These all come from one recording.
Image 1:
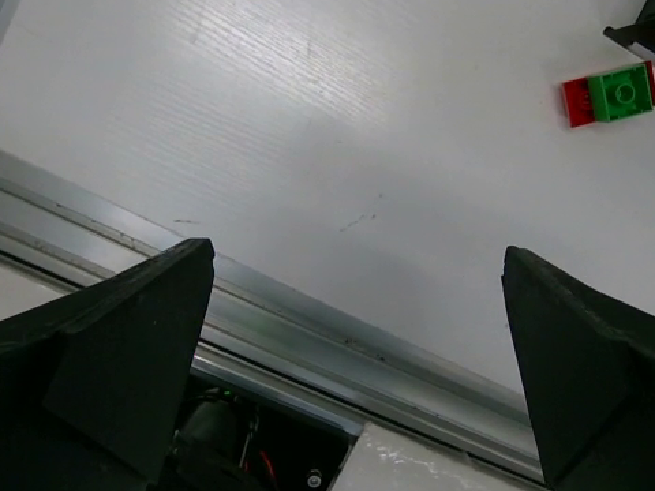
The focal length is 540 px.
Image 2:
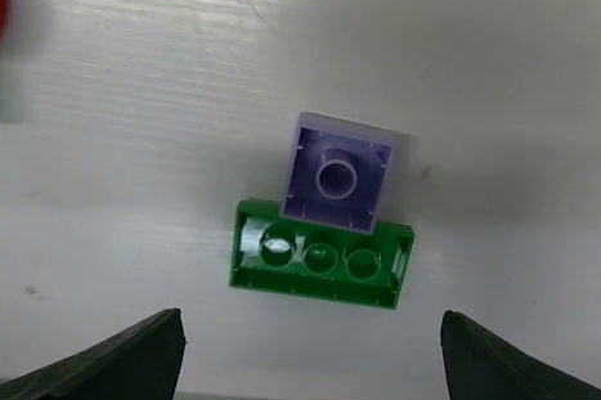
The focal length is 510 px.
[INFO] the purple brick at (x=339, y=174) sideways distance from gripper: right 8 mm
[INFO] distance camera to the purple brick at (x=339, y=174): 163 mm
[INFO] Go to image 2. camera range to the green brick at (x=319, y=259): 187 mm
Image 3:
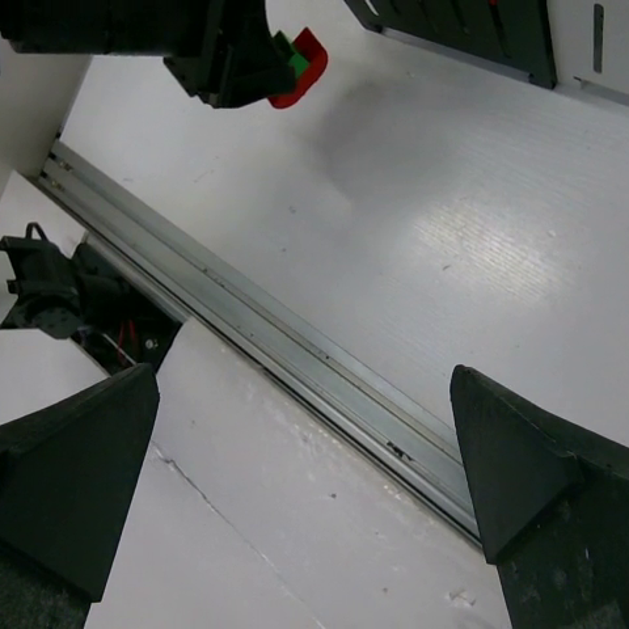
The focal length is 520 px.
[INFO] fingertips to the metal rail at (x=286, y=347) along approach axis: 215 mm
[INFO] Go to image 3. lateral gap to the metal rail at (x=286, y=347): left 31 mm
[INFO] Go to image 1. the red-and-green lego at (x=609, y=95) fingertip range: 272 mm
